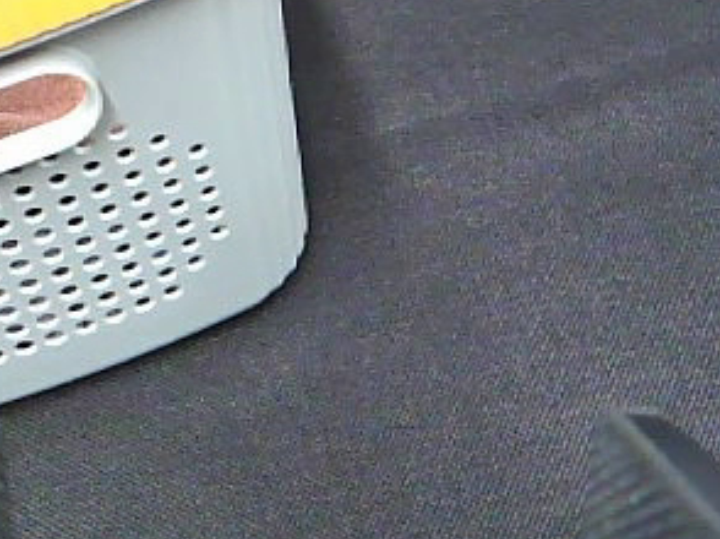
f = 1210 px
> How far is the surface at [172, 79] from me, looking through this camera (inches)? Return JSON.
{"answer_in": 12.9}
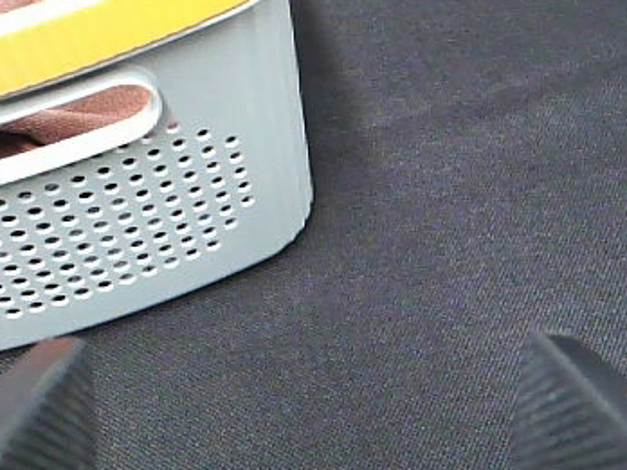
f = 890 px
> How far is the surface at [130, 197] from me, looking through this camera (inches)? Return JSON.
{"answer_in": 14.1}
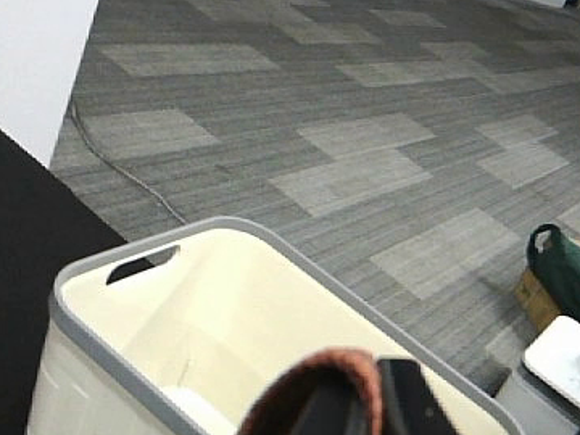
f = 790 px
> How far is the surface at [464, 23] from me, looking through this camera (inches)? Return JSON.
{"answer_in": 243.9}
